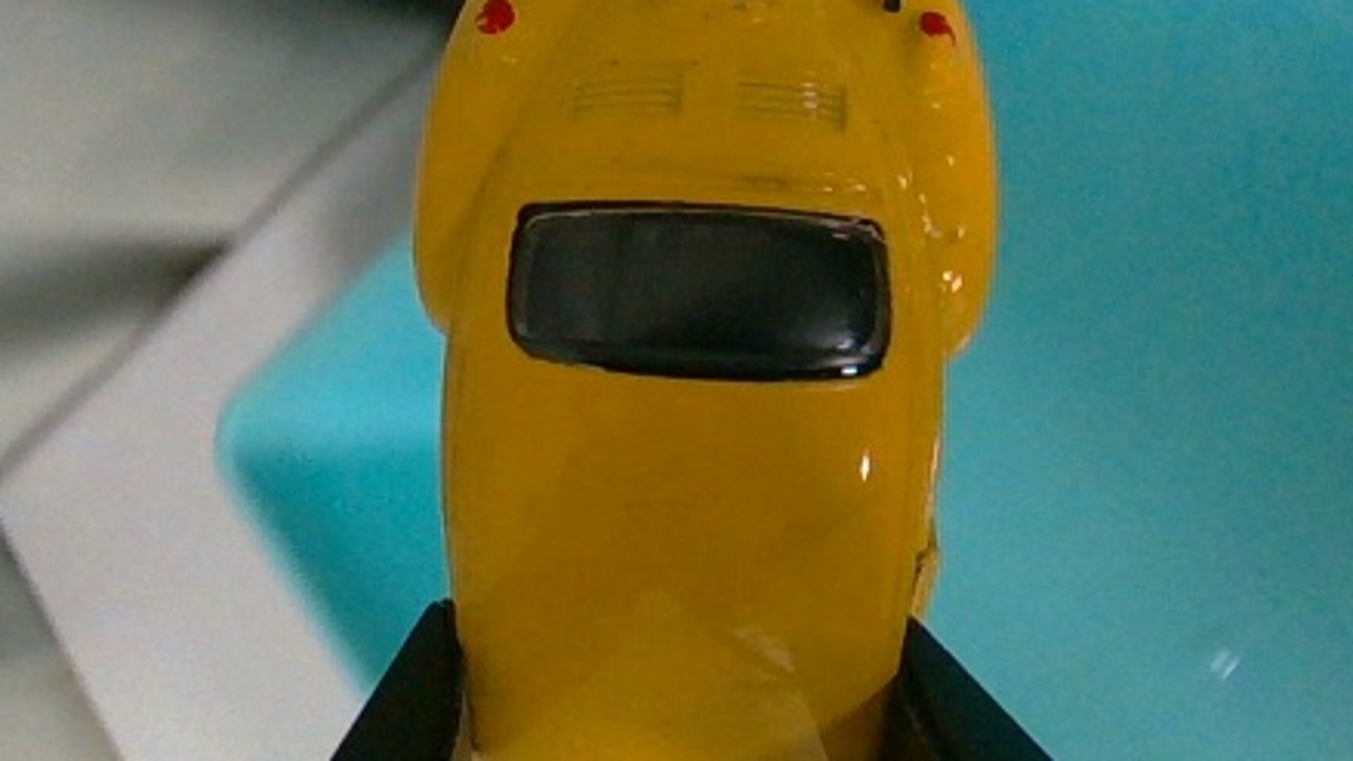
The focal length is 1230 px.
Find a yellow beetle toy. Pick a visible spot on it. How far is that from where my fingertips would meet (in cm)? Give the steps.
Where the fingertips would meet: at (643, 619), depth ≈ 10.2 cm
Yellow beetle toy: at (691, 439), depth ≈ 8.6 cm
Ahead = object depth − fingertip depth = 8.6 − 10.2 = -1.6 cm
Right of the fingertips ≈ 0.2 cm
Down from the fingertips ≈ -1.6 cm
Total distance = √(ahead² + right² + down²) = √((-1.6)² + 0.2² + (-1.6)²) = 2.3 cm
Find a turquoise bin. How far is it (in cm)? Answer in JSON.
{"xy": [1215, 312], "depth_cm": 26.3}
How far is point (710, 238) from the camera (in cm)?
8.5
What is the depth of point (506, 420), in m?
0.088
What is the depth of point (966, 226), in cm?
9.2
